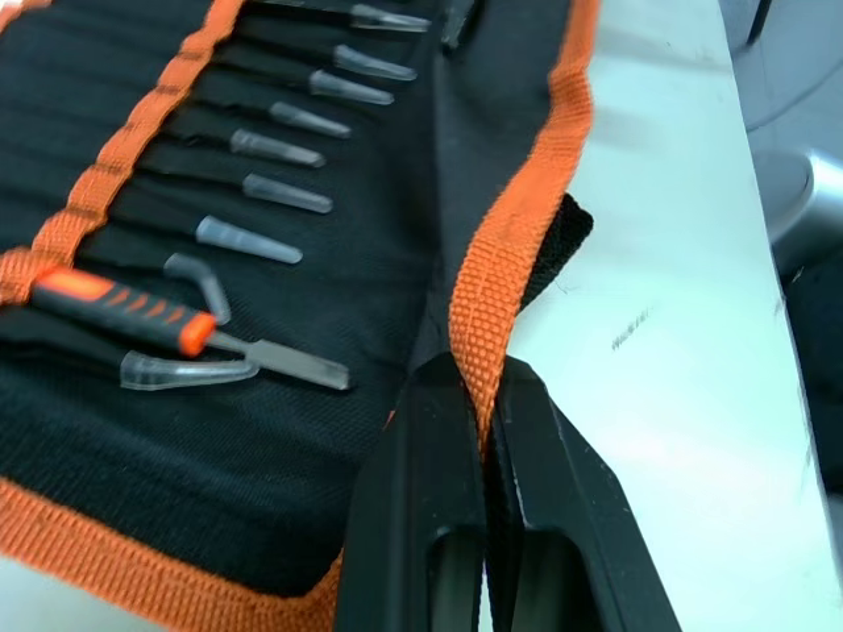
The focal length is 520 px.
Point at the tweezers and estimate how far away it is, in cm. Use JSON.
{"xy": [279, 194], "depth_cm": 14.1}
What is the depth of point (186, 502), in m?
0.10
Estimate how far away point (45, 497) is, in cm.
9.2
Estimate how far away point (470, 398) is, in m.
0.07
